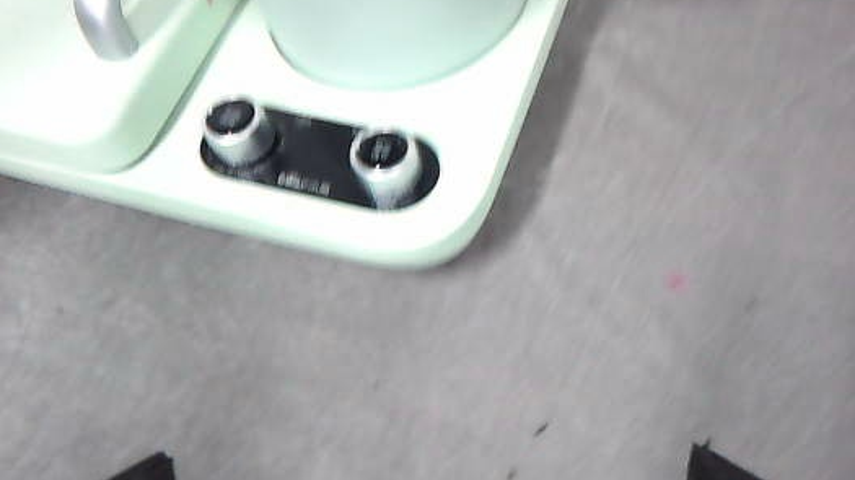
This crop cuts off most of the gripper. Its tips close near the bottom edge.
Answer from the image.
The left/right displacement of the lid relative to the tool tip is 23.0 cm left.
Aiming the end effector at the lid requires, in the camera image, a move up.
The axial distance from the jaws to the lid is 31.1 cm.
